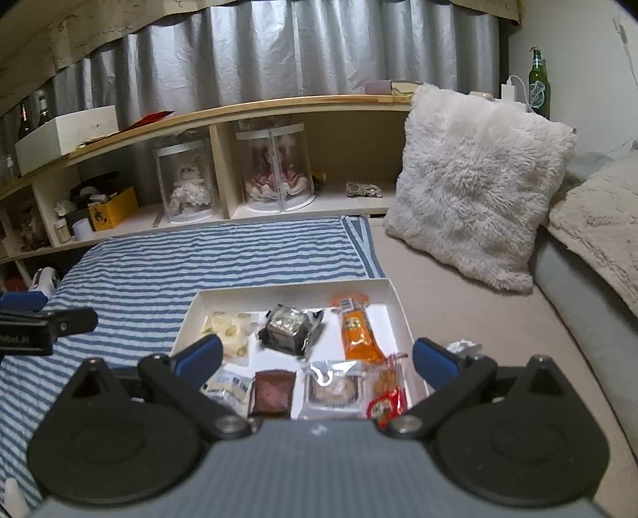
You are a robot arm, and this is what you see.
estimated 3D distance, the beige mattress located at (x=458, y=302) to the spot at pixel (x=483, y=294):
6.6 centimeters.
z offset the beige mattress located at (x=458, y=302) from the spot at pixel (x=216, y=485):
46.5 centimeters.
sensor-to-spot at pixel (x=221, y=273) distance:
57.8 centimeters.
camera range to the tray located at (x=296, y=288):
48.1 centimeters.
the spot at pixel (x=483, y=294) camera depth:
51.4 centimeters.
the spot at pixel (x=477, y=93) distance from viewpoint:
64.2 centimeters.
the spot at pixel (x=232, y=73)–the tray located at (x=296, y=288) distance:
79.0 centimeters.
